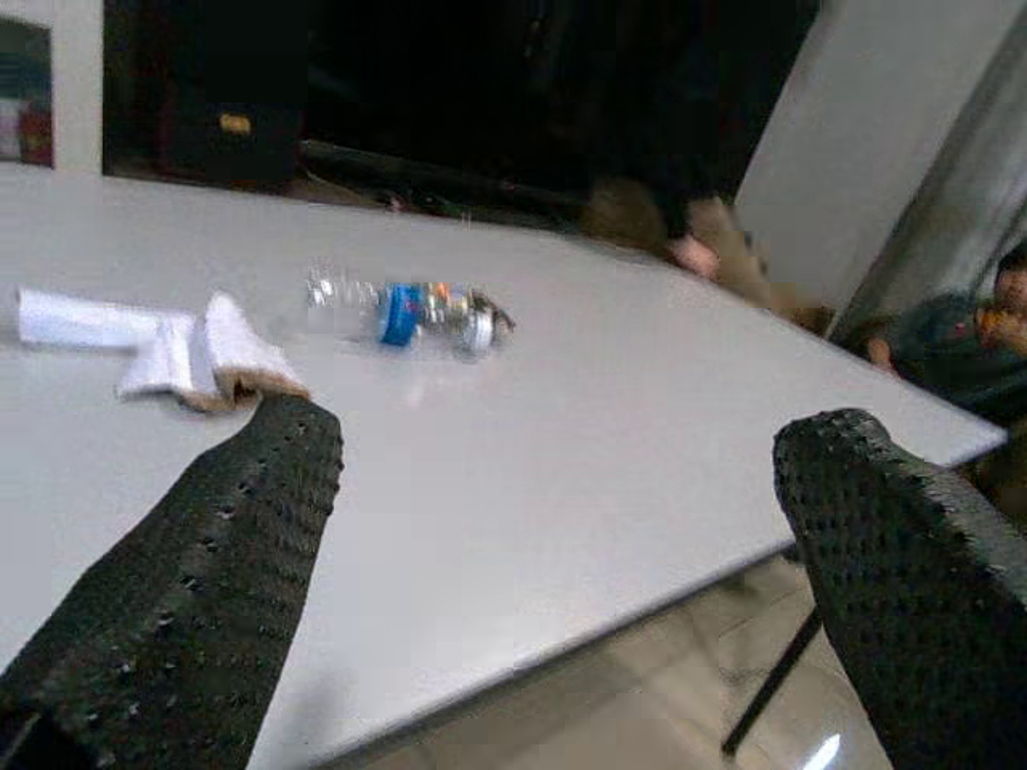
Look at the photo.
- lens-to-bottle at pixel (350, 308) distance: 49 centimeters
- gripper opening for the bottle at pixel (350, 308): 5 centimeters
